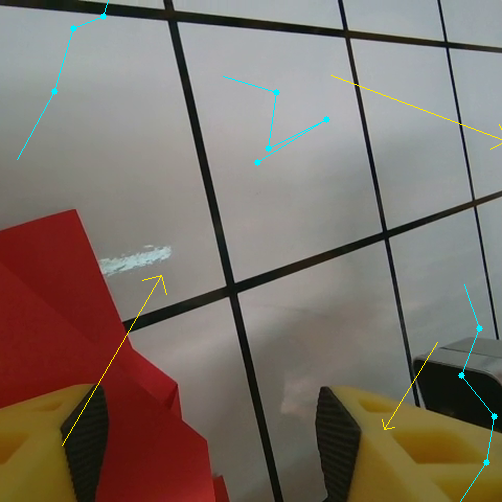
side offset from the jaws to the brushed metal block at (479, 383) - right 78 mm
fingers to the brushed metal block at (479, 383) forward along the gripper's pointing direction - 21 mm
